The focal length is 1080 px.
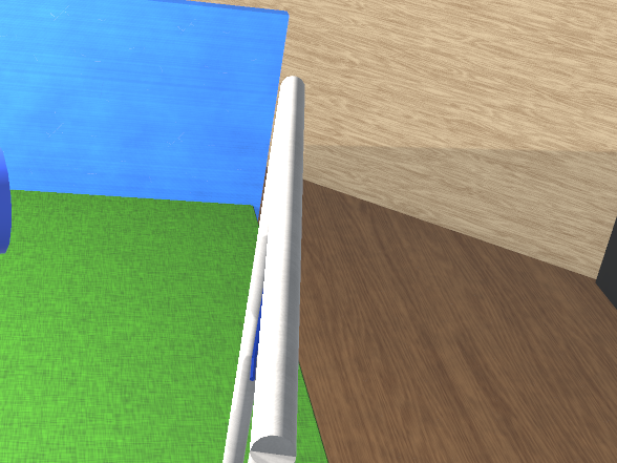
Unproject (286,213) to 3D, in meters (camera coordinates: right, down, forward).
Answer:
(-0.010, -0.008, 0.511)

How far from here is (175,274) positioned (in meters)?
1.400

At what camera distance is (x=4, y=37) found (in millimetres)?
1439

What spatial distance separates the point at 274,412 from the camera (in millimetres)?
370

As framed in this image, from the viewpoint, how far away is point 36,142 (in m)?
1.515

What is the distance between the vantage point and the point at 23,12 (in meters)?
1.428

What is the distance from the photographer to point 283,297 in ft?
1.445

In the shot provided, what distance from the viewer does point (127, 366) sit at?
1200 millimetres

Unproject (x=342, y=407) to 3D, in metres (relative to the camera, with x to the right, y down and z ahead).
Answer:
(0.087, 0.448, 2.724)

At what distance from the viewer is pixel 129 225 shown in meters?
1.502

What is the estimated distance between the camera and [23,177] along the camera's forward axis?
60.51 inches
